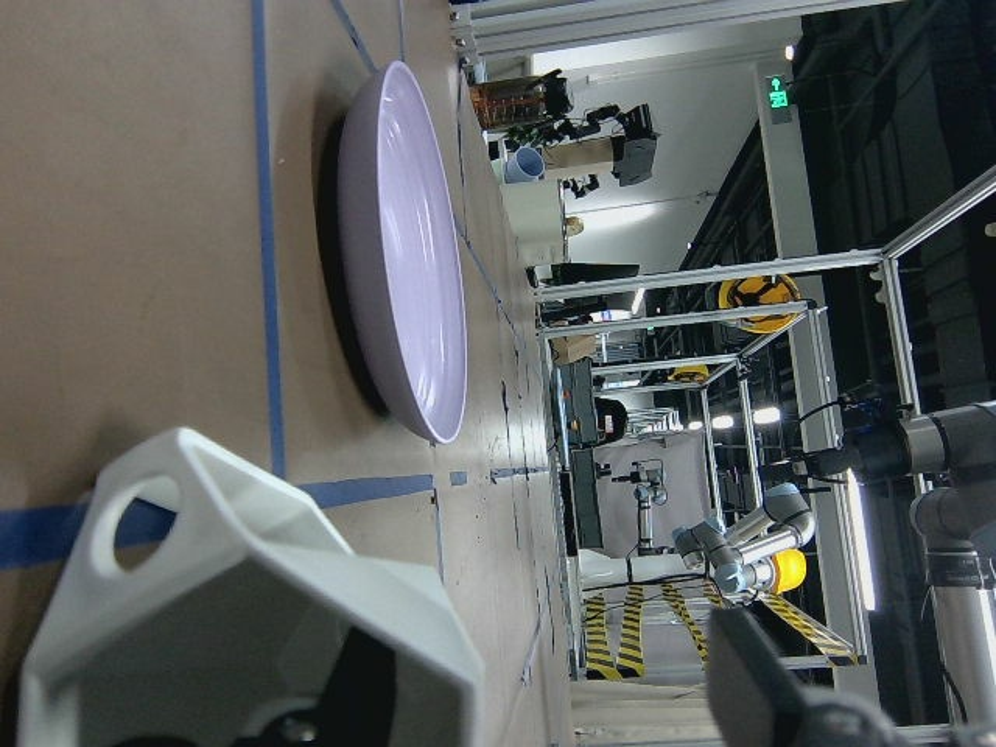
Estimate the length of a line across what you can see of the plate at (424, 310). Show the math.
Actual size: about 16.5 cm
Edge pixels: (376, 75), (424, 436)
Apparent size = sqrt((424 - 376)^2 + (436 - 75)^2) = 364 px
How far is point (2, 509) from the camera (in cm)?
12.2
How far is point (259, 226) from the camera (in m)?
0.239
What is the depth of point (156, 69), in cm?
18.5
